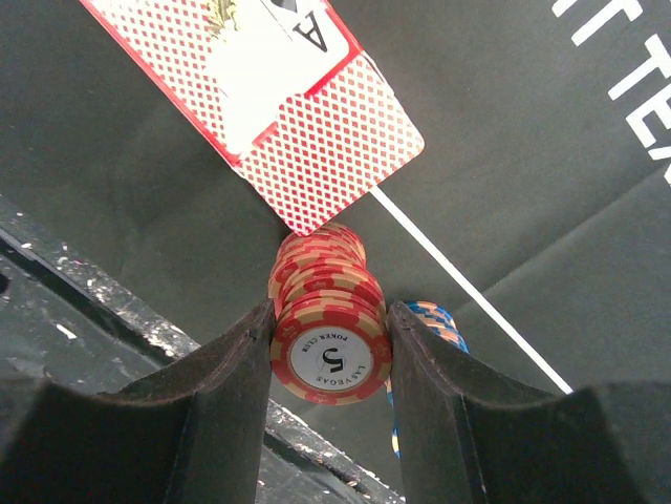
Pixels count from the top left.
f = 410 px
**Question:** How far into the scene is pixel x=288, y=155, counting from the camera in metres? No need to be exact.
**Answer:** 0.16

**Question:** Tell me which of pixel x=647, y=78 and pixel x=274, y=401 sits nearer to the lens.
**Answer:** pixel x=647, y=78

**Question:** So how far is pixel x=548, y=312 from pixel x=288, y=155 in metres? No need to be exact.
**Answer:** 0.15

